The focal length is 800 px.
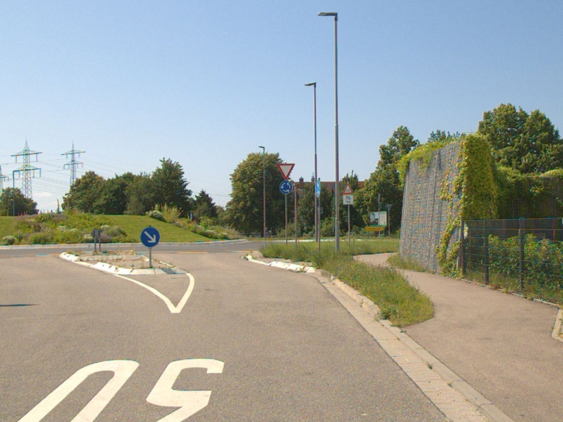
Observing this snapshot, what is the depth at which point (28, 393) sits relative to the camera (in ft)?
24.8

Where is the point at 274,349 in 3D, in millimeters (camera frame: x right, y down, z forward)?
(-83, 1625, 9788)

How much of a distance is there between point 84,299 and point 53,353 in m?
6.77

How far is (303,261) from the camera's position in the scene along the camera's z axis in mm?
28133

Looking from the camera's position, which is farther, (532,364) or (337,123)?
(337,123)

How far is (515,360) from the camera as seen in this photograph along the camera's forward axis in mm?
8809

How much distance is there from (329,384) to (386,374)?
2.51 feet

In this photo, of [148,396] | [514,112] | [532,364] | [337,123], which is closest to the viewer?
[148,396]

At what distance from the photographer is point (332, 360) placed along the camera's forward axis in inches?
356

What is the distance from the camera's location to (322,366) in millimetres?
8671

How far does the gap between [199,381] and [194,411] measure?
1226mm

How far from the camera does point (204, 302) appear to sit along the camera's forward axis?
50.0ft

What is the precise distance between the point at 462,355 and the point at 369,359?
106 cm

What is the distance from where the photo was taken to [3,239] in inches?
1770

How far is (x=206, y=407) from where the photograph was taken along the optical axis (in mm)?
6708

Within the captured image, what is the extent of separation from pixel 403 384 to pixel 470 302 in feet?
22.9

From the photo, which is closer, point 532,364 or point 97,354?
point 532,364

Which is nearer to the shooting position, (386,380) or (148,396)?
(148,396)

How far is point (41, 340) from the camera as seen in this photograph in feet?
36.2

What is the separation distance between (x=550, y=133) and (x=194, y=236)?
40.5 metres

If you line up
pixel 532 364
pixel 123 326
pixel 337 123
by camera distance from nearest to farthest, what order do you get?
1. pixel 532 364
2. pixel 123 326
3. pixel 337 123

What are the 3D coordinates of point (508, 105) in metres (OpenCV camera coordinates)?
(21.70, -9.61, 75.50)

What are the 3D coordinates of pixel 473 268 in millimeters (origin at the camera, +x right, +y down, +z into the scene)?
(5274, 1496, 21604)
